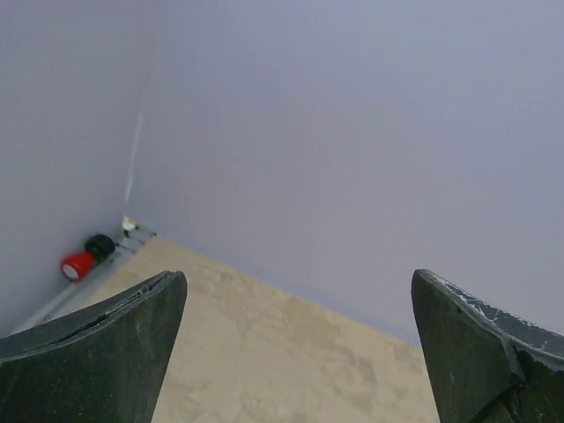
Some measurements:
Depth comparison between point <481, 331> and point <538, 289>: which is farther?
point <538, 289>

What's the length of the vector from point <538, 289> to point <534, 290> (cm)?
0.5 centimeters

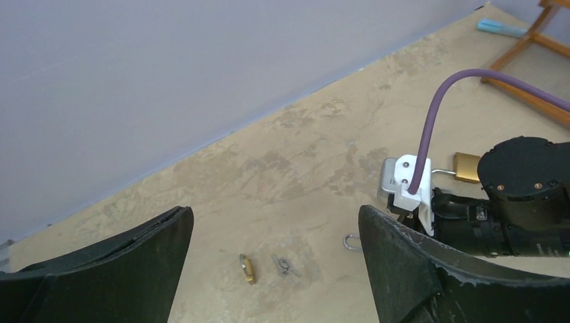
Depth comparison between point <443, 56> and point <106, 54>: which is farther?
point <443, 56>

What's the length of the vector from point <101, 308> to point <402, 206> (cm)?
24.7 centimeters

